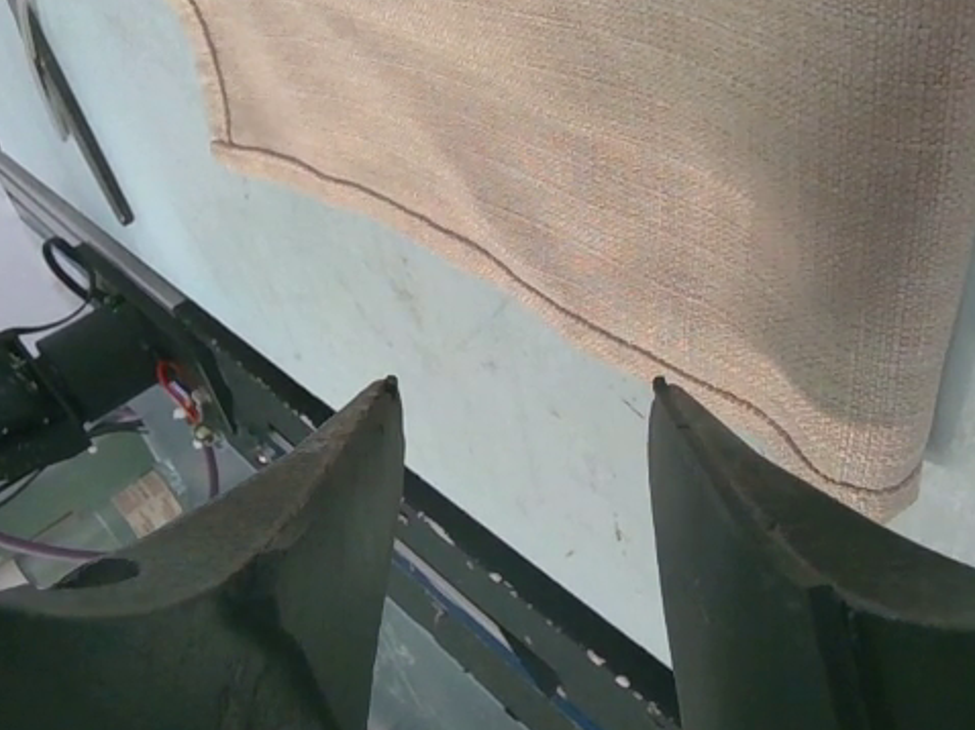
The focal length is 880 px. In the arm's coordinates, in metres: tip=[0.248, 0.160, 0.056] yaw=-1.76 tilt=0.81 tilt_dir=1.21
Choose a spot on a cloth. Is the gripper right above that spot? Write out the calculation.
Cloth: pixel (600, 35)
Going straight down, the gripper lands at: (679, 280)
Error right in the image ≈ -0.025 m
Error up in the image ≈ 0.041 m
Image right, in the arm's axes = (cos(yaw), sin(yaw)) = (cos(-1.76), sin(-1.76)) = (-0.188, -0.982)
Image up, in the arm's axes = (-sin(yaw), cos(yaw)) = (0.982, -0.188)
Move = error right × image right + error up × image up = -0.025 × (-0.188, -0.982) + 0.041 × (0.982, -0.188) = (0.045, 0.017) m
Goal = tip + move = (0.248, 0.160) + (0.045, 0.017) = (0.293, 0.177) m
Distance to move = √(0.045² + 0.017²) = 0.048 m
Lined up (within 0.02 m)? 0.048 ≥ 0.02, so no
